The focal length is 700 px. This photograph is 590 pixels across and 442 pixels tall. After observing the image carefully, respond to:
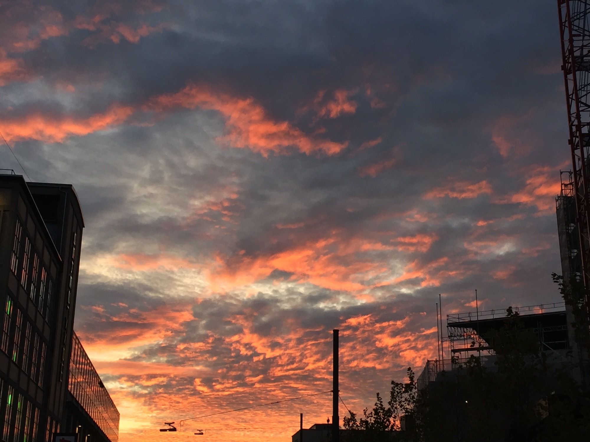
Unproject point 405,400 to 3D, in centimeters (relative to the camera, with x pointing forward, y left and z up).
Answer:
(5759, -912, -1478)

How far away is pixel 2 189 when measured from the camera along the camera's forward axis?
5659cm

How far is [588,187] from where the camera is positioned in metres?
66.4

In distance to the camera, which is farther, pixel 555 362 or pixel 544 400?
pixel 555 362

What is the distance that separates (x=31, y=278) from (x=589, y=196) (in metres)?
52.5

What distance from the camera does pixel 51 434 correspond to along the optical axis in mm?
76000

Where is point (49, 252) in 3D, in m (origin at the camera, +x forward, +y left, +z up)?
(71.81, 25.25, -3.23)

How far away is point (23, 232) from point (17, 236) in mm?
2010

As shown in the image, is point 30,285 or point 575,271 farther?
point 575,271

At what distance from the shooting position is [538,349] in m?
39.5

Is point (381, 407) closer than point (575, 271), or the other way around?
point (381, 407)

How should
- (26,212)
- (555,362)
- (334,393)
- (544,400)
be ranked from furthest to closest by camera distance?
(555,362)
(26,212)
(544,400)
(334,393)

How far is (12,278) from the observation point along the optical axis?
5731cm

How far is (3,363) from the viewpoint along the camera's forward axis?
5588 cm

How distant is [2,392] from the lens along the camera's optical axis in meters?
56.2

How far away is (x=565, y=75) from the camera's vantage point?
6775cm

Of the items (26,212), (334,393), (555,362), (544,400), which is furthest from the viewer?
(555,362)

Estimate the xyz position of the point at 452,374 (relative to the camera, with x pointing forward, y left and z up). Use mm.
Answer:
(76625, -17212, -16824)

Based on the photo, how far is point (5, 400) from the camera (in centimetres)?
5697

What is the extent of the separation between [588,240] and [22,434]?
5563 centimetres

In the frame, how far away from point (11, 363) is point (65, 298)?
2180 cm

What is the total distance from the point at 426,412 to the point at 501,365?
17.6 metres

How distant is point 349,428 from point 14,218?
3572 centimetres
